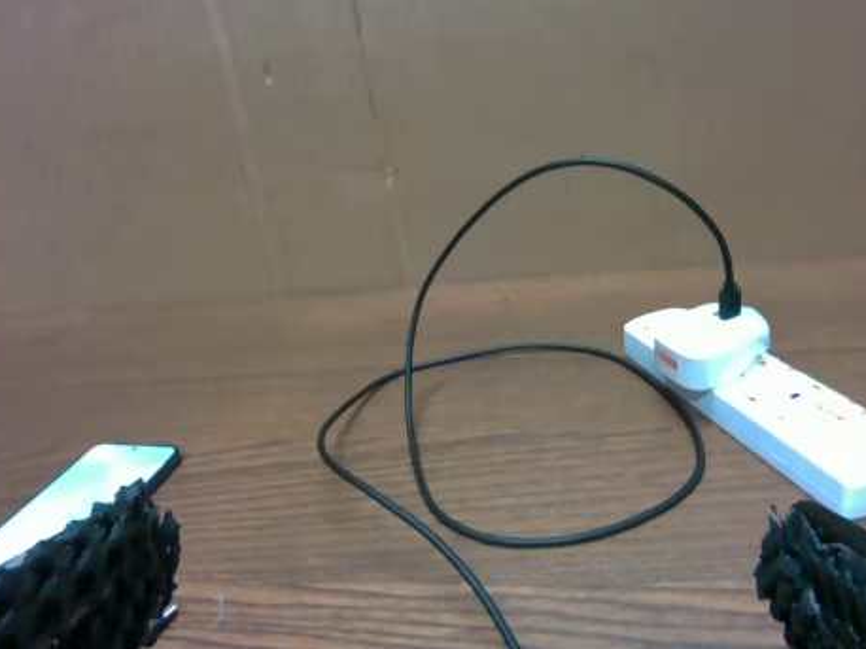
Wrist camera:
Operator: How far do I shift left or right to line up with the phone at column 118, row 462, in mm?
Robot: left by 254 millimetres
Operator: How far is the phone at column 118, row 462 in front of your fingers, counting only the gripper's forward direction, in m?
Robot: 0.26 metres
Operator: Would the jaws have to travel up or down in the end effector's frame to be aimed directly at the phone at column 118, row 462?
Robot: down
